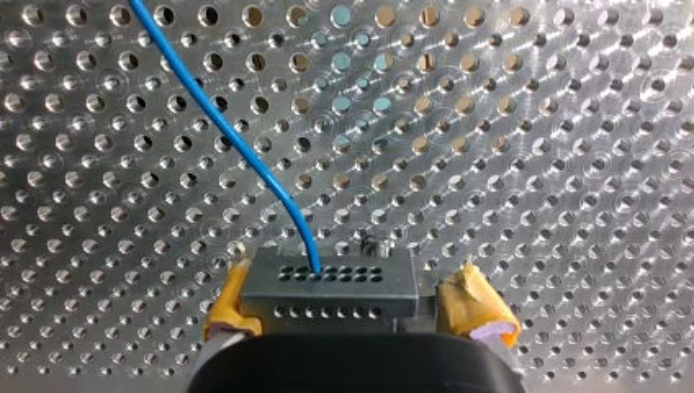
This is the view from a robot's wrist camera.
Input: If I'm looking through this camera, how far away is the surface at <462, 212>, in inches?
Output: Close to 10.6 inches.
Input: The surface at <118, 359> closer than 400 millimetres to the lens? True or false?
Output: True
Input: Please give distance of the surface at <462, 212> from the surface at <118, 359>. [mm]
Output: Approximately 237 millimetres.
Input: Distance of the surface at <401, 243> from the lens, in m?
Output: It's about 0.278 metres away.
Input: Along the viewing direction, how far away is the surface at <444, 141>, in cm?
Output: 25.2 centimetres from the camera.
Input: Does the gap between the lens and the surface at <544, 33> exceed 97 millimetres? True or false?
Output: True
